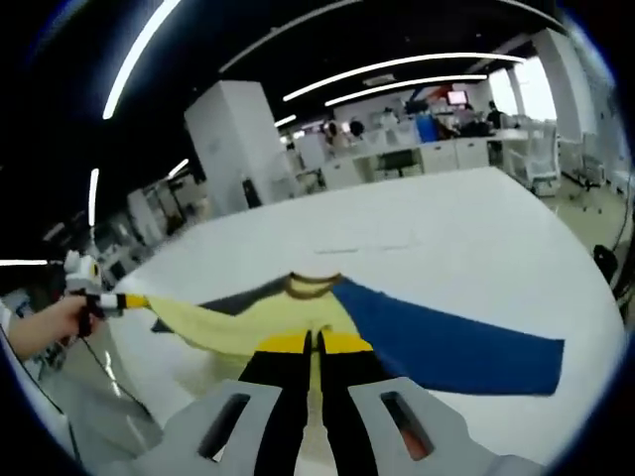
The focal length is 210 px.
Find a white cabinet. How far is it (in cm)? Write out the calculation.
Pixel: (344, 175)
Opposite edges: (324, 178), (358, 170)
Apparent span = sqrt((358 - 324)^2 + (178 - 170)^2) = 35 px
Real span: about 41.6 cm
Depth = focal length * real span / apparent span = 210 * 41.6 / 35 = 249.6 cm
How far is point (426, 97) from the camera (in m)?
4.592
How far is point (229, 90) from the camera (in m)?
2.405
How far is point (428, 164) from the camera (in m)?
1.911
